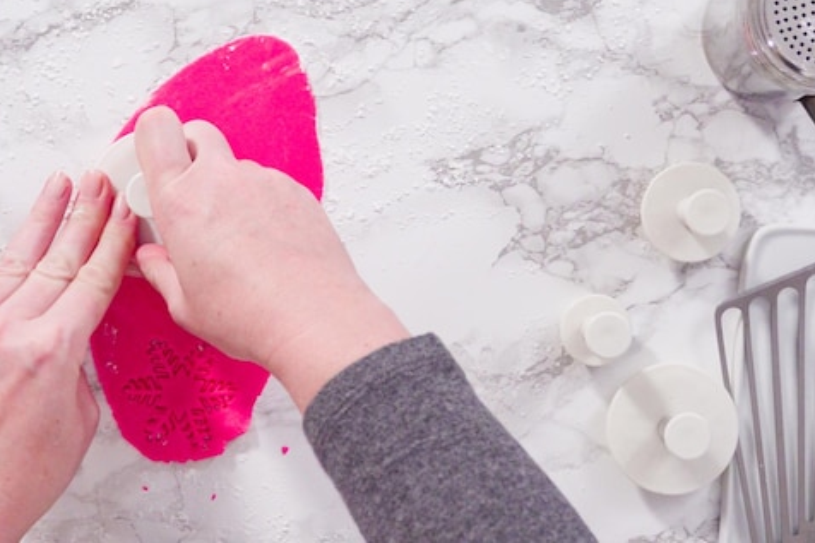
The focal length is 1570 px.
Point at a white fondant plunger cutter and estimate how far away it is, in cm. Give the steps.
Position in the image: (672, 429)
Opposite edges: (608, 408), (735, 449)
Apparent size = sqrt((735 - 608)^2 + (449 - 408)^2) = 133 px
True size ≈ 5.9 cm
Distance from the camera = focal length * true size / apparent size = 1570 * 5.9 / 133 = 69.6 cm
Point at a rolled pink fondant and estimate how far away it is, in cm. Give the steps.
Position in the image: (139, 321)
Opposite edges: (149, 458), (266, 36)
Apparent size = sqrt((266 - 149)^2 + (458 - 36)^2) = 438 px
True size ≈ 19.0 cm
Distance from the camera = focal length * true size / apparent size = 1570 * 19.0 / 438 = 68.1 cm
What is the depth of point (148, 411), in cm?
68.6
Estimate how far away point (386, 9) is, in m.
0.69
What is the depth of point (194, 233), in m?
0.60
